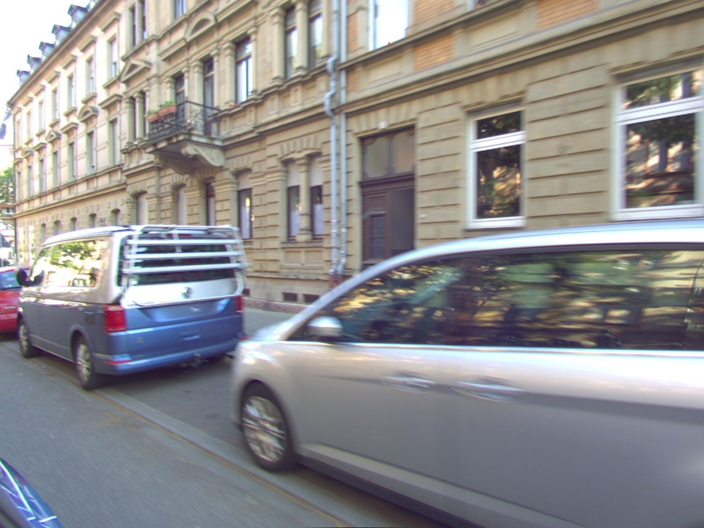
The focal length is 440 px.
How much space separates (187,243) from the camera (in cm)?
544

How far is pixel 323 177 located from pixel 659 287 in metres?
9.27

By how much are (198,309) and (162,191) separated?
11990 mm

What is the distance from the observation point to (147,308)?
5096mm

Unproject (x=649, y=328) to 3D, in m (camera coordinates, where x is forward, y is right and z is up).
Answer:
(2.88, 1.98, -0.42)

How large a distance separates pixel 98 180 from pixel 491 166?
62.1 feet

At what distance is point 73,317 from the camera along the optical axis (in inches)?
213

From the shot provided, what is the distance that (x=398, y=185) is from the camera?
359 inches

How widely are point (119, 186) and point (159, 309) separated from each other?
1554 centimetres

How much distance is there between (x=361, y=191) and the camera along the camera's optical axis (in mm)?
9812

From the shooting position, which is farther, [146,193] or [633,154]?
[146,193]

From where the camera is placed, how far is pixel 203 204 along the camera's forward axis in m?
14.4

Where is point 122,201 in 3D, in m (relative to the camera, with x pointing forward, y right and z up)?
(18.63, -9.66, 2.56)

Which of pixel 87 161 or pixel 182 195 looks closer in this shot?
pixel 182 195

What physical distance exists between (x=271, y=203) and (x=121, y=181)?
34.2 feet

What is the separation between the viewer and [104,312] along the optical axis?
482cm

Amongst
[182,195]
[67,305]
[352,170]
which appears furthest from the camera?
[182,195]

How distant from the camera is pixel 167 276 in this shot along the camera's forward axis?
5.26 meters

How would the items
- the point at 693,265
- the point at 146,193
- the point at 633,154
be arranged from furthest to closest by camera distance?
1. the point at 146,193
2. the point at 633,154
3. the point at 693,265

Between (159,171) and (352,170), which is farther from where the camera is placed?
(159,171)

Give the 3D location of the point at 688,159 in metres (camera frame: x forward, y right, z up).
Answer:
(9.61, 7.49, 2.26)

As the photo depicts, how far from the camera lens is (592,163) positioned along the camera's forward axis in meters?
6.49

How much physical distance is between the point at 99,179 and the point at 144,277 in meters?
18.3
